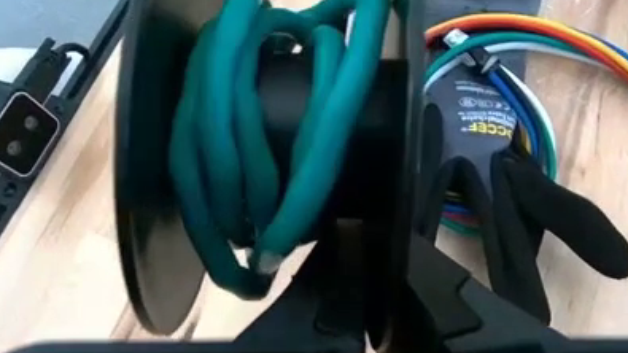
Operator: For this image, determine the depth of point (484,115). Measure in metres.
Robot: 0.289 m
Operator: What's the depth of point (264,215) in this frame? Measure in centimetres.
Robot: 9.0 cm
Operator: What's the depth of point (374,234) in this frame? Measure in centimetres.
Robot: 8.8 cm
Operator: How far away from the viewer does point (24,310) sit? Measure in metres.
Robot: 0.298 m
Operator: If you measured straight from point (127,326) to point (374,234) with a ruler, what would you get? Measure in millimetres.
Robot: 242 mm
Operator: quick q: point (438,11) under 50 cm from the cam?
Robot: Yes
